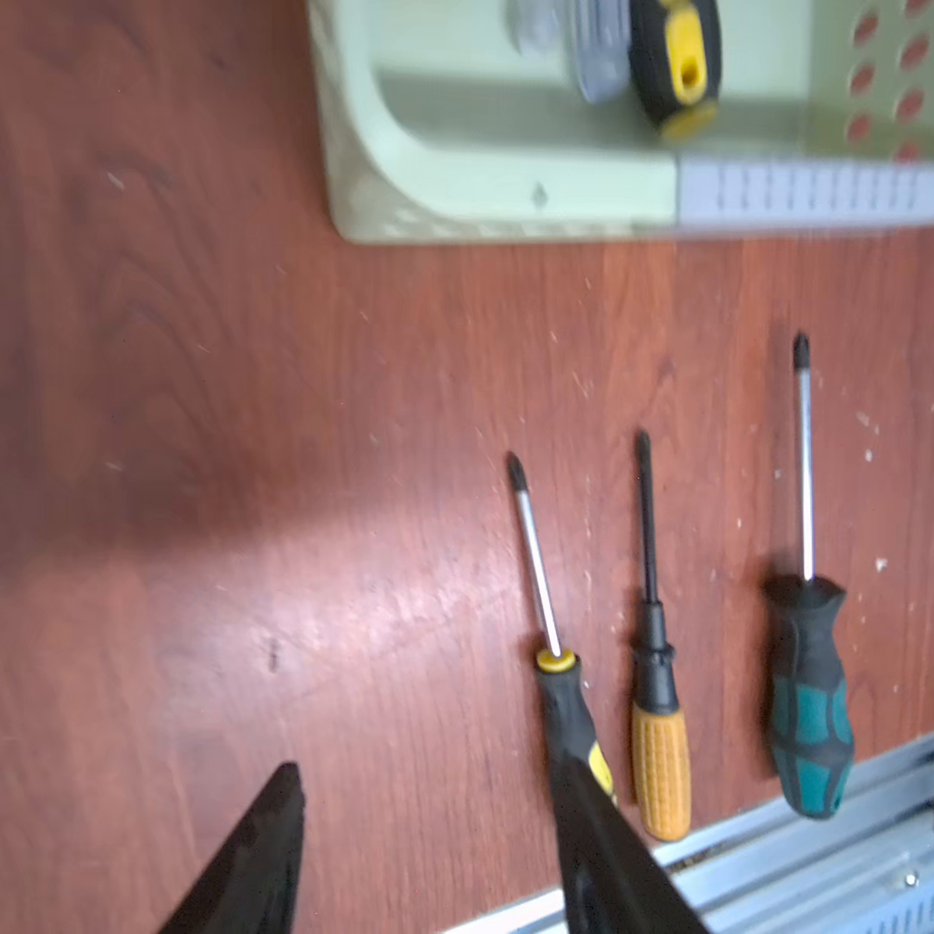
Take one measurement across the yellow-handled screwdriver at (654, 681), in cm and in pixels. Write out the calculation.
True size ~ 15.5 cm
Opposite edges: (635, 447), (668, 840)
Size in the image = sqrt((668 - 635)**2 + (840 - 447)**2) = 394 px
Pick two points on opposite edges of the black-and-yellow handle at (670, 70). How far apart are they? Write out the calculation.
True size ~ 2.9 cm
Opposite edges: (631, 70), (721, 70)
Size in the image = 721 - 631 = 90 px
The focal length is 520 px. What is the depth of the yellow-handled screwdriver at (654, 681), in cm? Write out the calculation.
Depth = focal length * true size / size in the image = 520 * 15.5 / 394 = 20.5 cm
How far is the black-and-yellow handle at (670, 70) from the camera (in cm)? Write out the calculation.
Depth = focal length * true size / size in the image = 520 * 2.9 / 90 = 16.8 cm
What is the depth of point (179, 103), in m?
0.146
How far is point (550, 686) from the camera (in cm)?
19.6
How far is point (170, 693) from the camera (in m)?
0.170
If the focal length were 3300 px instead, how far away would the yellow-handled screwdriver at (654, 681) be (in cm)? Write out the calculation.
Depth = focal length * true size / size in the image = 3300 * 15.5 / 394 = 129.8 cm
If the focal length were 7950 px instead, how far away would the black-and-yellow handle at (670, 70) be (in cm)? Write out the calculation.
Depth = focal length * true size / size in the image = 7950 * 2.9 / 90 = 256.2 cm
